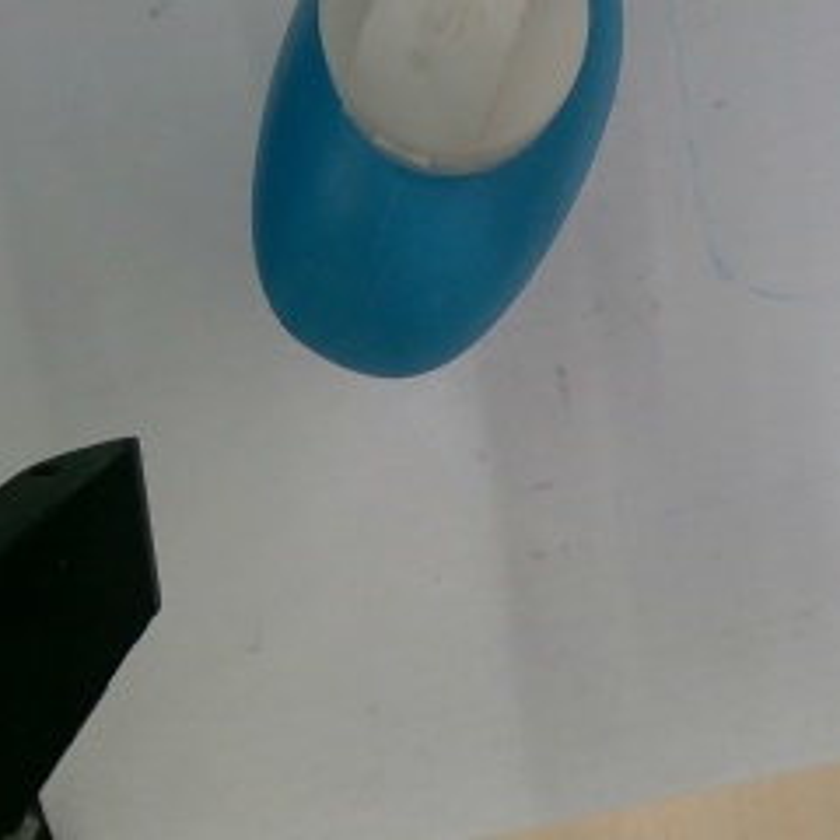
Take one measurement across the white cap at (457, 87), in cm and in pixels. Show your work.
True size ≈ 2.7 cm
Edge pixels: (337, 87), (572, 87)
Size in pixels = 572 − 337 = 235 px
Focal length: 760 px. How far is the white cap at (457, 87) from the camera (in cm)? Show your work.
Depth = focal length × true size / size in pixels = 760 × 2.7 / 235 = 8.7 cm
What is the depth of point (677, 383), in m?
0.288
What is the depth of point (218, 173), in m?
0.270
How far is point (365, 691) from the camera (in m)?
0.302
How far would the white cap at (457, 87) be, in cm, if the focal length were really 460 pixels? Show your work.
Depth = focal length × true size / size in pixels = 460 × 2.7 / 235 = 5.3 cm
